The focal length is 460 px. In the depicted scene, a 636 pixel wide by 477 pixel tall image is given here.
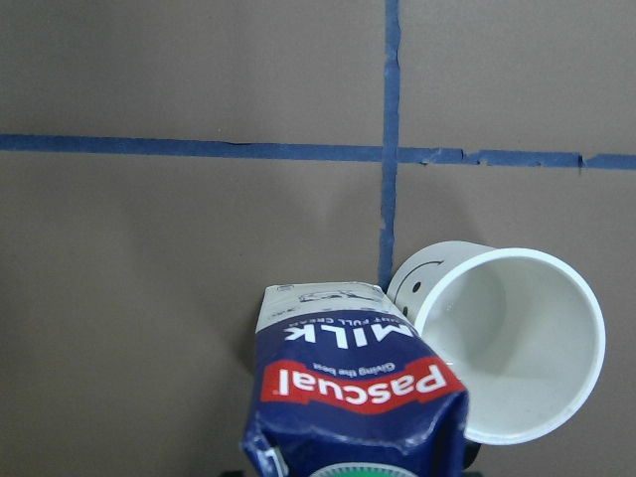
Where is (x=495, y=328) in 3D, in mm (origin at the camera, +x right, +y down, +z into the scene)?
(115, 57, 300)

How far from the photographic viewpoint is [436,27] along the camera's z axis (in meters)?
0.289

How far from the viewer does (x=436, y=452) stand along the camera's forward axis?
0.140 metres

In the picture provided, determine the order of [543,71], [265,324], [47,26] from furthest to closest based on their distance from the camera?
[543,71], [47,26], [265,324]

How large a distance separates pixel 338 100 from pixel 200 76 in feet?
0.281

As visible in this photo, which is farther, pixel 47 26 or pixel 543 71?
pixel 543 71

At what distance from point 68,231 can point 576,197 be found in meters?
0.327

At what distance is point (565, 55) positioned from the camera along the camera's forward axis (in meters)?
0.296

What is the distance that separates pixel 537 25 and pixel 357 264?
19.1 centimetres

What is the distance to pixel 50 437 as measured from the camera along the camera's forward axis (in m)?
0.295

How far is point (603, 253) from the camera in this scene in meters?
0.310

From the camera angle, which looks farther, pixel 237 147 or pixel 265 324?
pixel 237 147

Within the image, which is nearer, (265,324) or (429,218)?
(265,324)

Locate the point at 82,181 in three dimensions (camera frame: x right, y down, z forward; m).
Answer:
(-0.144, -0.037, 0.282)

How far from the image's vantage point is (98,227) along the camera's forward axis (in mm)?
286

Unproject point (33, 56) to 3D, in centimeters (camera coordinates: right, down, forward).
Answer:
(-17.0, -11.0, 27.4)

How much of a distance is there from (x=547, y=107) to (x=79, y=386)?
349 millimetres

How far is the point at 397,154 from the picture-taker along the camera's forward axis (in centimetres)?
29.5

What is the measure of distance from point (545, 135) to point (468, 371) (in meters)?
0.160

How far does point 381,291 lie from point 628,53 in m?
0.225

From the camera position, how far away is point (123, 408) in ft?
0.973

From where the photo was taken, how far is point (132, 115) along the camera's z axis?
28.1 centimetres

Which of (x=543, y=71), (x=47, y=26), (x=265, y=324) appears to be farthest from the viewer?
(x=543, y=71)
